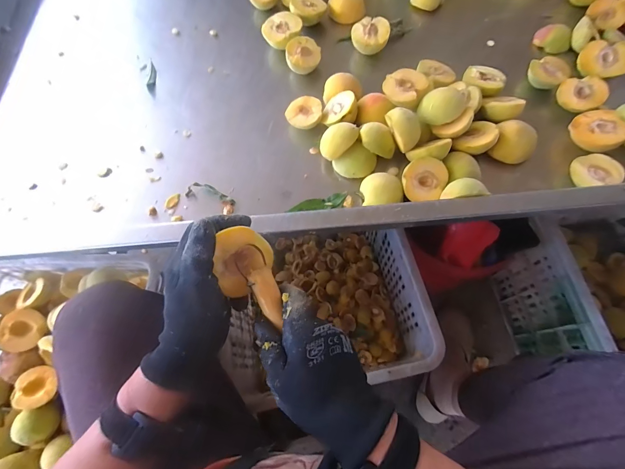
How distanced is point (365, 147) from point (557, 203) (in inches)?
9.45

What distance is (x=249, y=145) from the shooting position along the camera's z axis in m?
0.499

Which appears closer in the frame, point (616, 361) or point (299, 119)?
point (616, 361)

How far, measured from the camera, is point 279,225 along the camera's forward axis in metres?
0.384

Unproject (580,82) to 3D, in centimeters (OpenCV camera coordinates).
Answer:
(38.6, -21.9, 46.2)

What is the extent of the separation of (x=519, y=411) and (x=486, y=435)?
0.046m

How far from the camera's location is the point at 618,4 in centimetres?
51.1

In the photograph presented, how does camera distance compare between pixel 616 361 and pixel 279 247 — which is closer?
pixel 616 361

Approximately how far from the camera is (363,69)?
55.0cm

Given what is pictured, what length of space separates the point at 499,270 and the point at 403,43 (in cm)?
51.1

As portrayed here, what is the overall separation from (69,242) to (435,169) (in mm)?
509

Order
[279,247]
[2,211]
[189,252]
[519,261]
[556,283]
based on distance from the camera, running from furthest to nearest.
1. [279,247]
2. [519,261]
3. [556,283]
4. [2,211]
5. [189,252]

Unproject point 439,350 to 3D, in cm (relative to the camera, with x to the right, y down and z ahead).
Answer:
(18.8, 17.2, 47.4)

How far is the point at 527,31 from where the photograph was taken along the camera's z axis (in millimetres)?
549

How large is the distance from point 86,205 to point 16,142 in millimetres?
208

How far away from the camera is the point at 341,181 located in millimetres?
460

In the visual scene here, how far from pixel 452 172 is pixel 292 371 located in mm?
324

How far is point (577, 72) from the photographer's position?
48.8cm

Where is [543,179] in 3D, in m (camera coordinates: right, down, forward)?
(0.310, -0.073, 0.430)

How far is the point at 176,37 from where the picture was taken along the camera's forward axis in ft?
1.996

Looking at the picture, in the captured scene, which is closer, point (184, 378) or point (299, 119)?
point (184, 378)

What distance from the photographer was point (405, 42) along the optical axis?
1.865 ft

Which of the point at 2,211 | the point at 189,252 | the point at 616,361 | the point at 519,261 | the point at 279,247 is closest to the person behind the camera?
the point at 189,252
